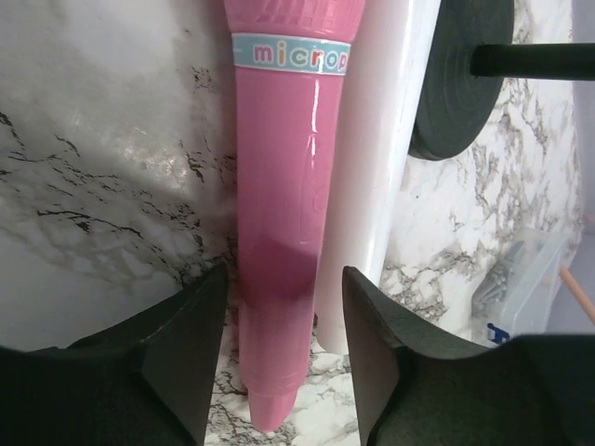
<question>Starting at the white microphone at <381, 139> in the picture, which horizontal direction leads toward the pink microphone at <284, 187>, left or right?
Options: left | right</question>
<answer>left</answer>
<question>Taking horizontal pixel position as a number rising toward the right, does the pink microphone at <284, 187> score higher than the white microphone at <381, 139>?
Options: no | yes</question>
<answer>no</answer>
